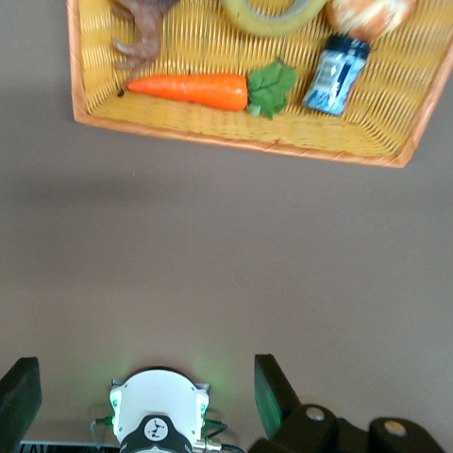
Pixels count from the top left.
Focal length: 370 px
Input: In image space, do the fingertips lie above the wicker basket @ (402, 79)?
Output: No.
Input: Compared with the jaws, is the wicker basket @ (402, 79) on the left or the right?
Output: Hmm, right.
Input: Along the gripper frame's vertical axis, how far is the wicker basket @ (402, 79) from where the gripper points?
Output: It's 200 millimeters up in the gripper's frame.
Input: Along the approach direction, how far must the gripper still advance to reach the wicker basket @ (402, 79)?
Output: It's 275 millimeters.
